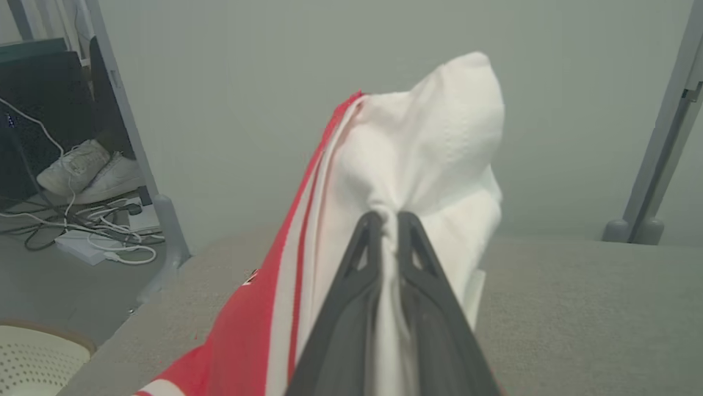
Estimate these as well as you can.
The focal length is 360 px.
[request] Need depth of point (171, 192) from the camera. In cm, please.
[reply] It's about 84.5 centimeters away.
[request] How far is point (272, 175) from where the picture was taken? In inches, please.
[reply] I'd estimate 29.9 inches.
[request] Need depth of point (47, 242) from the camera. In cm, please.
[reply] The depth is 117.4 centimeters.
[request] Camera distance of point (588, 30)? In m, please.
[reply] Approximately 0.506 meters.
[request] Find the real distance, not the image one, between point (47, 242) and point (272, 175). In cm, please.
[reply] I'd say 88.5 centimeters.
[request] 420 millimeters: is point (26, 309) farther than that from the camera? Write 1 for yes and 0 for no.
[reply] 1
